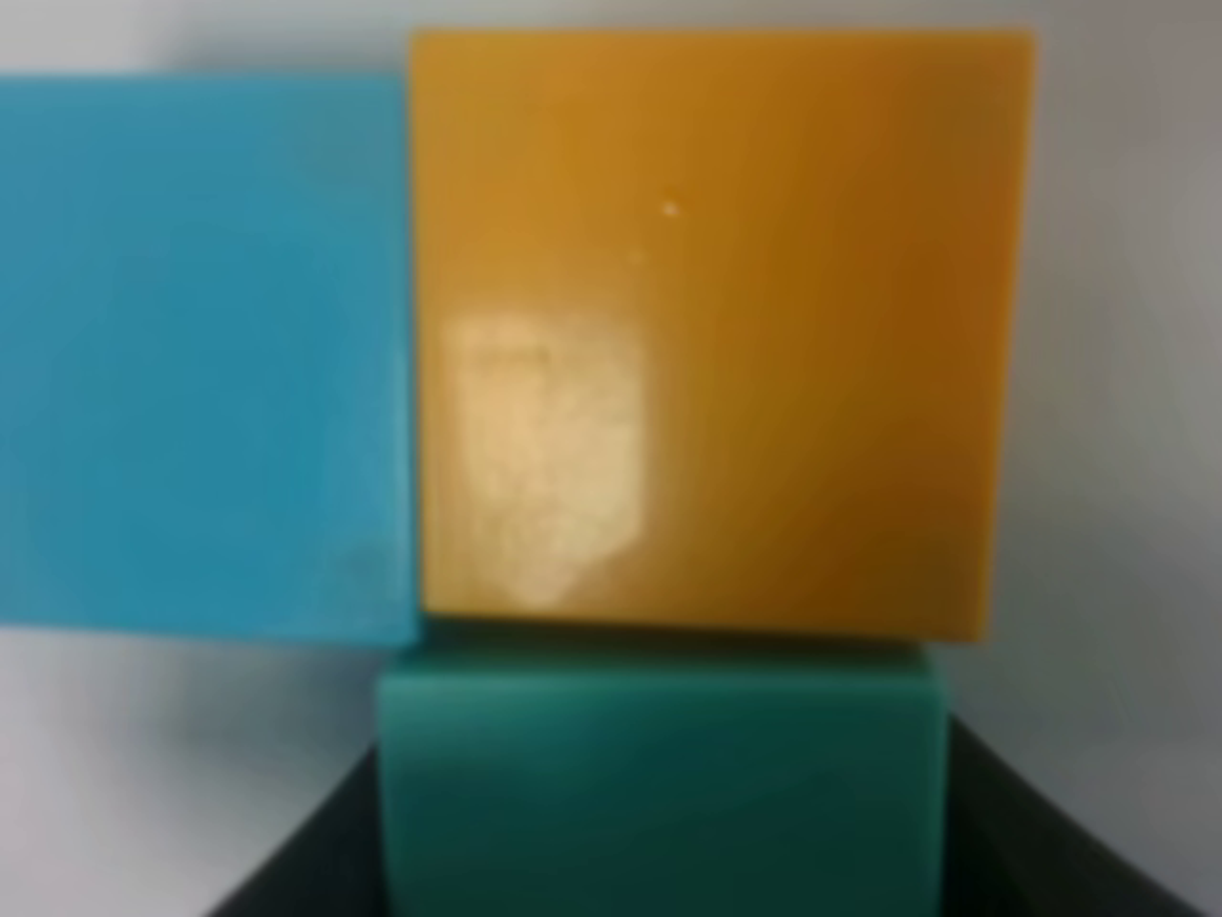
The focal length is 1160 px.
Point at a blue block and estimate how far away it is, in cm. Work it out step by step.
Position in the image: (199, 354)
Edge pixels: (208, 79), (208, 635)
Size in pixels = 635 - 79 = 556 px
Real size: about 3.8 cm
Distance = focal length * real size / size in pixels = 1160 * 3.8 / 556 = 7.9 cm
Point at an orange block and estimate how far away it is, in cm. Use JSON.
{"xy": [707, 327], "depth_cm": 7.6}
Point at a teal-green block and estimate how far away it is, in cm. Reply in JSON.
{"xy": [659, 776], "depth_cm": 8.3}
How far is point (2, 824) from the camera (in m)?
0.13
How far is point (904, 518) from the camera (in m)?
0.08
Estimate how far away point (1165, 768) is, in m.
0.11
